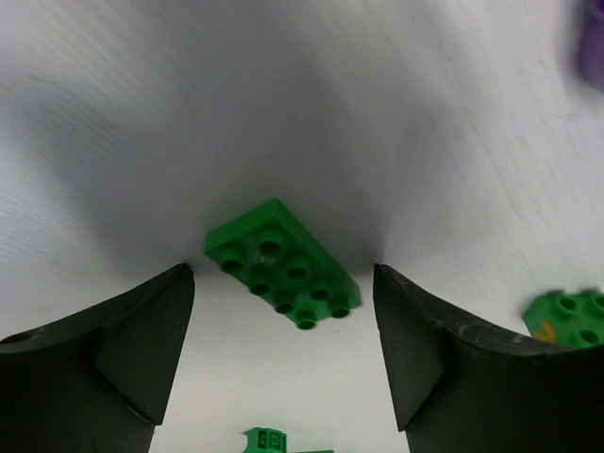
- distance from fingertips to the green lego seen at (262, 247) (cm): 3
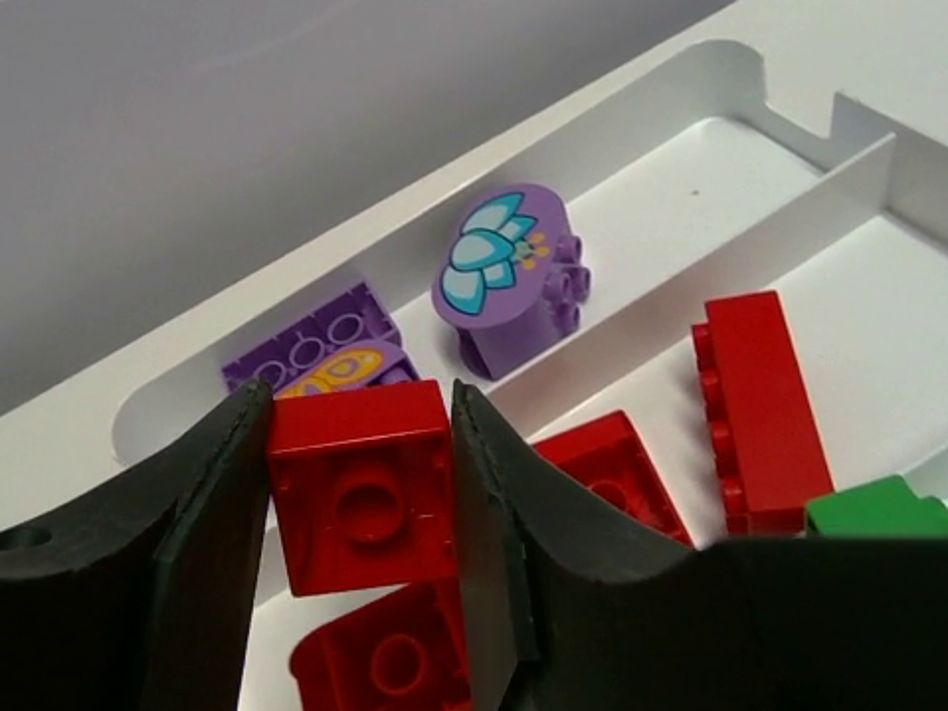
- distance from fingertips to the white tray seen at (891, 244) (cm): 19
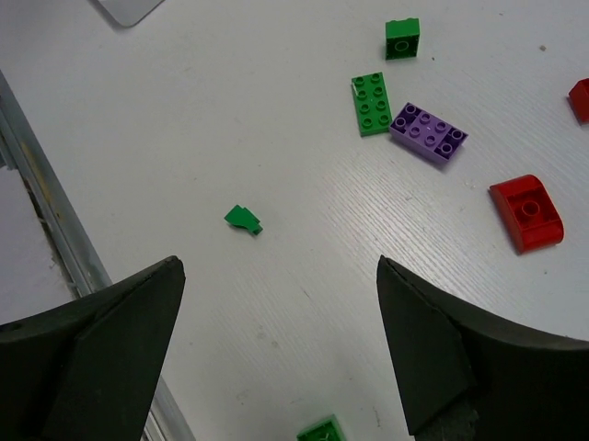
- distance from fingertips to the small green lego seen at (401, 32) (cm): 30
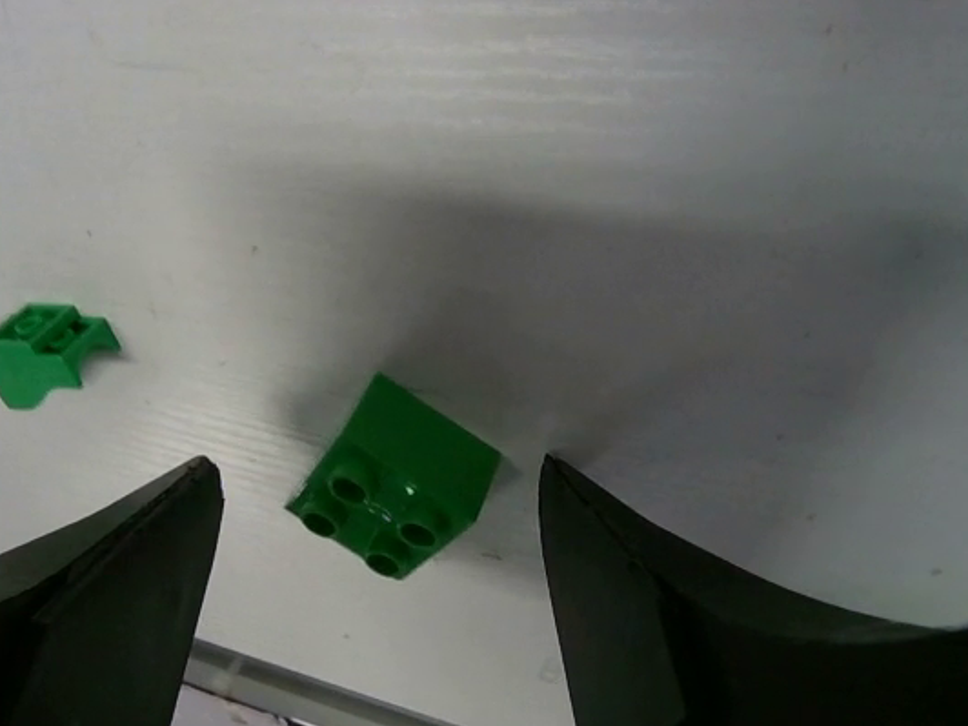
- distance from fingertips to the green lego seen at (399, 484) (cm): 1
